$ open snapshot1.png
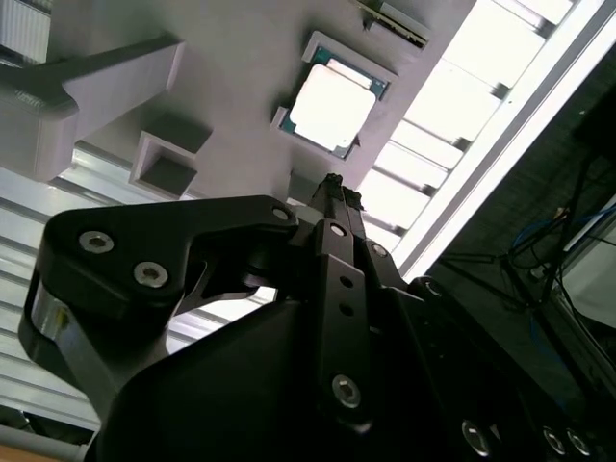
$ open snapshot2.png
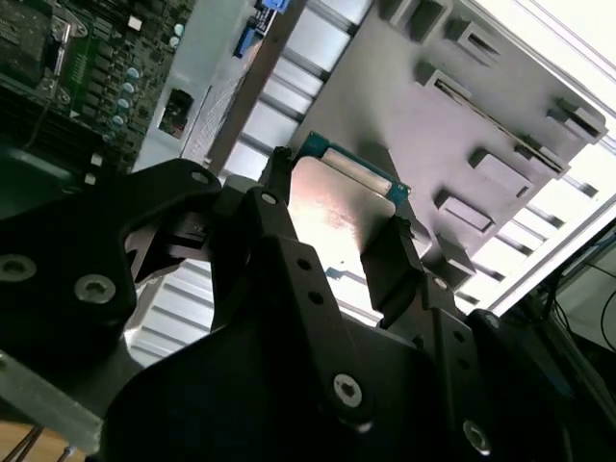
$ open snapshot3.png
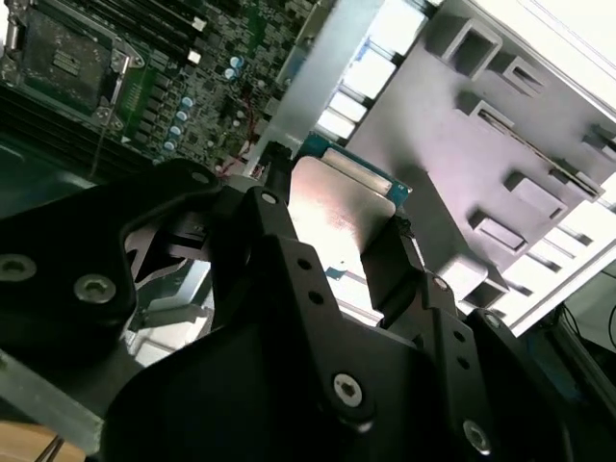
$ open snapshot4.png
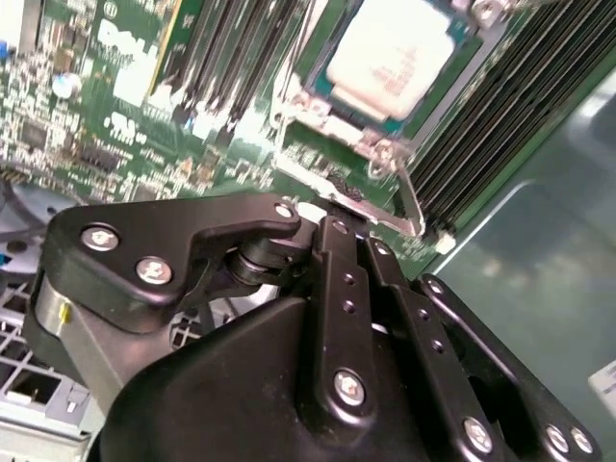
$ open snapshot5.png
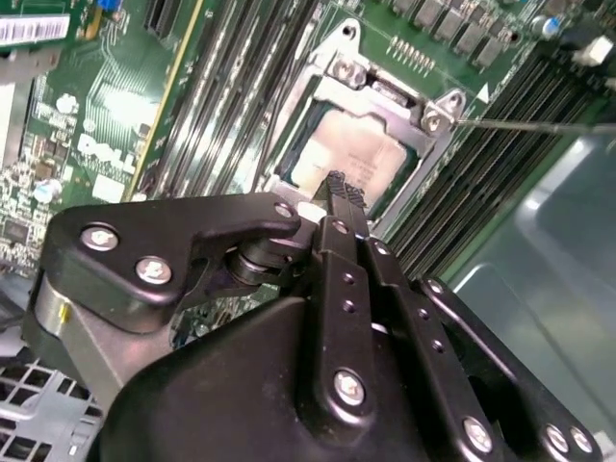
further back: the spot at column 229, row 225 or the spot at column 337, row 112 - The spot at column 337, row 112
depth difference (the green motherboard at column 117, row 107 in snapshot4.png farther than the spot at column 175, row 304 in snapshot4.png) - 0.11 metres
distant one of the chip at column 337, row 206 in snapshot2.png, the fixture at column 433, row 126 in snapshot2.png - The fixture
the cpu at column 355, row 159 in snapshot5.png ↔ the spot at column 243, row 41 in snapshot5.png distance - 0.07 metres
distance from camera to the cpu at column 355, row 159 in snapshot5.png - 0.17 metres
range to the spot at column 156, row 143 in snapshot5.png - 0.15 metres
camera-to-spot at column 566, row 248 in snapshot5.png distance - 0.16 metres
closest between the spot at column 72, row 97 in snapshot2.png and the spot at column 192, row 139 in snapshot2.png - The spot at column 192, row 139 in snapshot2.png
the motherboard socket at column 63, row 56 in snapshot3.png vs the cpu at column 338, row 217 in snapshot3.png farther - The motherboard socket
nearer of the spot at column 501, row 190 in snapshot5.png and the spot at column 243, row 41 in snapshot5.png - The spot at column 243, row 41 in snapshot5.png
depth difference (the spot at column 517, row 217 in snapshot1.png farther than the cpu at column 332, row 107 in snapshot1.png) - 0.99 metres
